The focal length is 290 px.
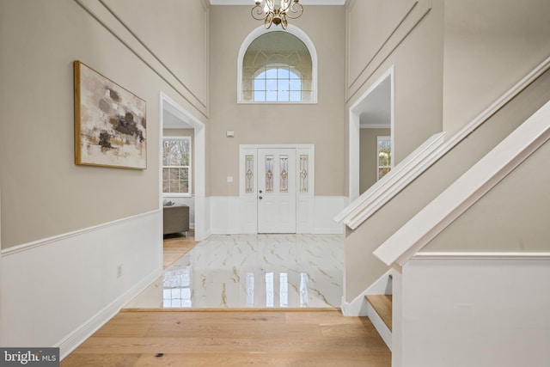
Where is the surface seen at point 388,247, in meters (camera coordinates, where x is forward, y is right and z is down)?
(1.27, 0.50, 0.28)

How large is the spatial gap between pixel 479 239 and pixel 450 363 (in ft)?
1.89

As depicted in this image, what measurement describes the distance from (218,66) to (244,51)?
2.18ft

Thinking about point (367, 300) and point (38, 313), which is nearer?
point (38, 313)

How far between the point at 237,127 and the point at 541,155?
5389 mm

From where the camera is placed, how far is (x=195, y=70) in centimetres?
502

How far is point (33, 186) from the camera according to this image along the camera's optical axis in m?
1.69

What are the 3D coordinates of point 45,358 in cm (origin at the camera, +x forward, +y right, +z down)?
(170, -136, 104)

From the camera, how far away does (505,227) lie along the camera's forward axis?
1.28 metres

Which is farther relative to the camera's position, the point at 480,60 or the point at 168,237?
the point at 168,237

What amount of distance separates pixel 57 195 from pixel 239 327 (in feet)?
5.23

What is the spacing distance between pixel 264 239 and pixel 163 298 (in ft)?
9.83

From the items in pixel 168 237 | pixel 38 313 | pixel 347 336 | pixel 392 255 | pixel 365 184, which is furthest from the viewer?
pixel 365 184

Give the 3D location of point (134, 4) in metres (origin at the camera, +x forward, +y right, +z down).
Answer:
(2.85, -1.39, -1.77)

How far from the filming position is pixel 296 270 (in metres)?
3.72

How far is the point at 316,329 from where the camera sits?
220cm

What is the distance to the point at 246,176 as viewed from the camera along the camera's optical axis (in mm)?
6238

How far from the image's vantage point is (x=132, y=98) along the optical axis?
2.82m

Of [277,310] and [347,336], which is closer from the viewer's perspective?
[347,336]

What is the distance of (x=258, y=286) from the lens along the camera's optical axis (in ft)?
10.2

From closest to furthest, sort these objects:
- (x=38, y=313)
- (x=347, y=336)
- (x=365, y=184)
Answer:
(x=38, y=313) → (x=347, y=336) → (x=365, y=184)

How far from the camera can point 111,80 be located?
248 cm

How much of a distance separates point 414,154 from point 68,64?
104 inches
